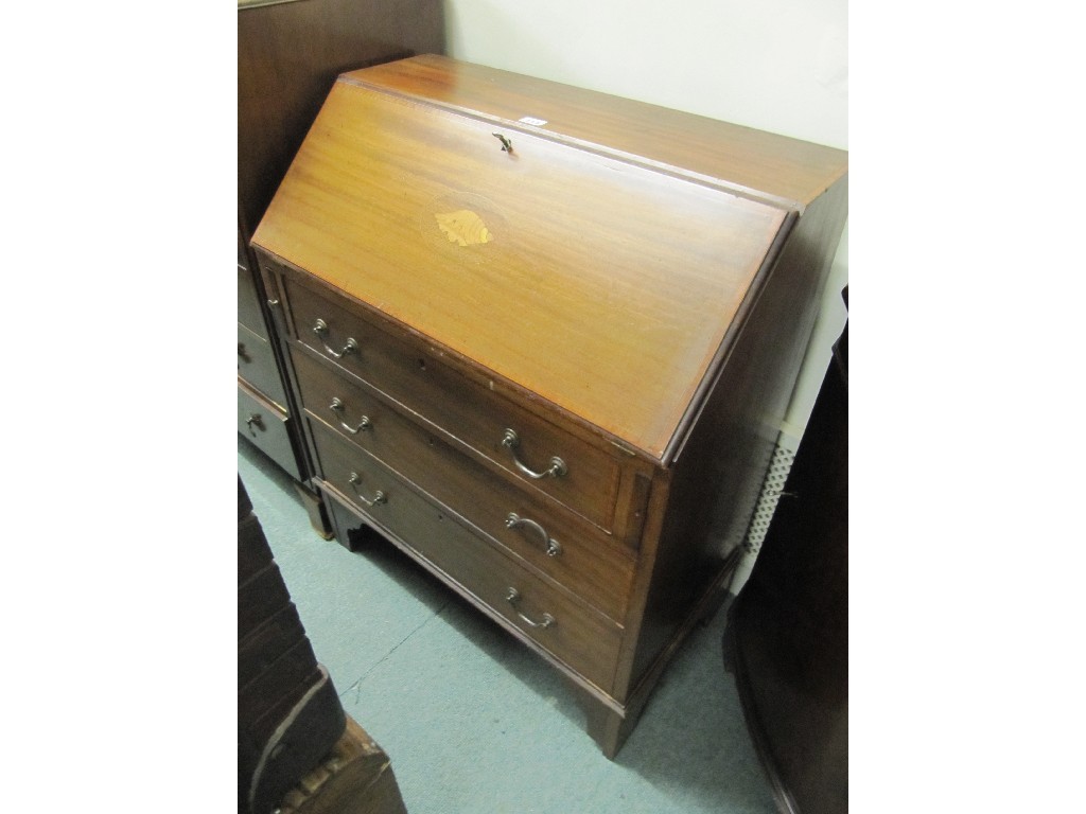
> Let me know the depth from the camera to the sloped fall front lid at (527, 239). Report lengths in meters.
1.123 m, roughly.
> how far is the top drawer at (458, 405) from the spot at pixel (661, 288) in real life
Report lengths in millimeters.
Around 361 mm.
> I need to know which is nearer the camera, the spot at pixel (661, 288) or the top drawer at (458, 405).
The closer one is the spot at pixel (661, 288).
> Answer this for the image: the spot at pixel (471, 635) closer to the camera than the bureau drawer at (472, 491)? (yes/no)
No.
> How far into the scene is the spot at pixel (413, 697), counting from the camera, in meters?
Depth: 1.586 m.
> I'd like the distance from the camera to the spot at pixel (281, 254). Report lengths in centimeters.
I'd estimate 129.7 cm.
